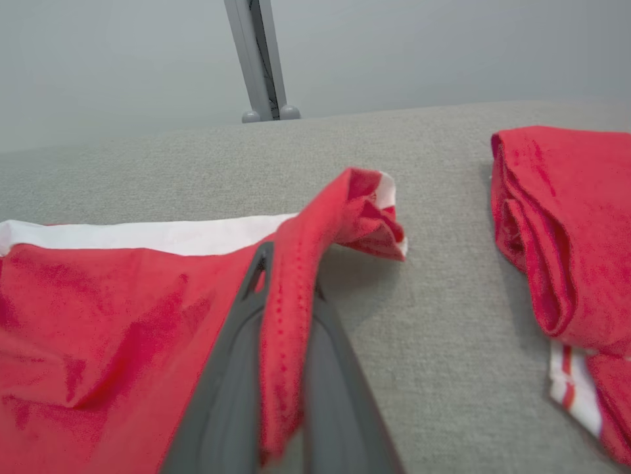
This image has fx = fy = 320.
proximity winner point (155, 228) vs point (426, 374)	point (426, 374)
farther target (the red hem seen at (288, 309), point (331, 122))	point (331, 122)
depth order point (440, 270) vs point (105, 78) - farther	point (105, 78)
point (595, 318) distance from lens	0.13 metres
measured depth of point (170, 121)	0.64 metres
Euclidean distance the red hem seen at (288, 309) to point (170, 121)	0.68 metres
